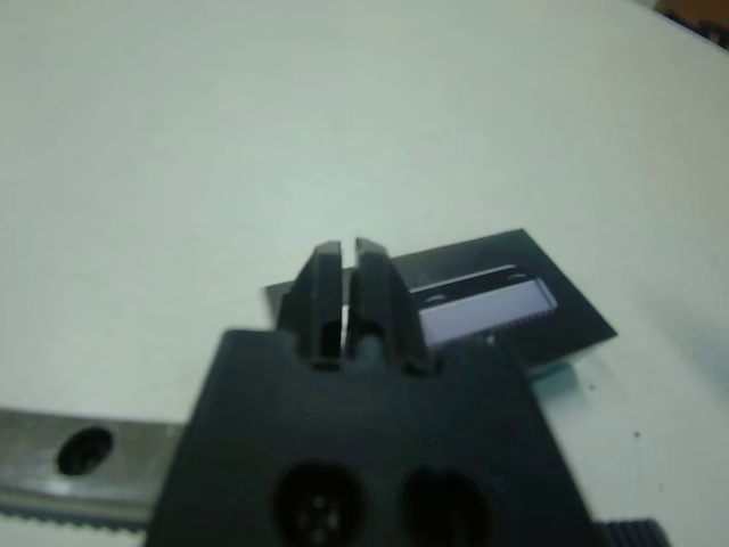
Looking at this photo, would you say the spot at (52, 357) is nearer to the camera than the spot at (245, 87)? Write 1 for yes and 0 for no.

1

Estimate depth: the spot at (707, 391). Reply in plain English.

Roughly 13.3 cm from the viewpoint.

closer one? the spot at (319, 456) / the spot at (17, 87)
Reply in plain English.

The spot at (319, 456) sits closer.

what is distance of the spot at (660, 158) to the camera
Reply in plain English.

Around 25.0 cm.

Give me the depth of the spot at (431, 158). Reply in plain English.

It's about 21.8 cm away.

